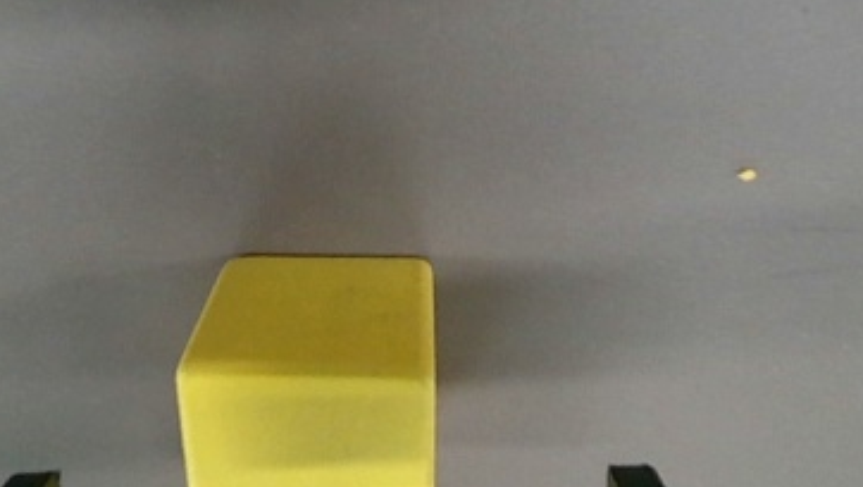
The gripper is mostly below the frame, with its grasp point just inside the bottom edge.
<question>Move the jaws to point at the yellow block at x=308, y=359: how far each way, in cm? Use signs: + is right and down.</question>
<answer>-0.6, -1.6</answer>
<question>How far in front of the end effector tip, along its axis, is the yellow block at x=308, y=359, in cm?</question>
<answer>2.0</answer>
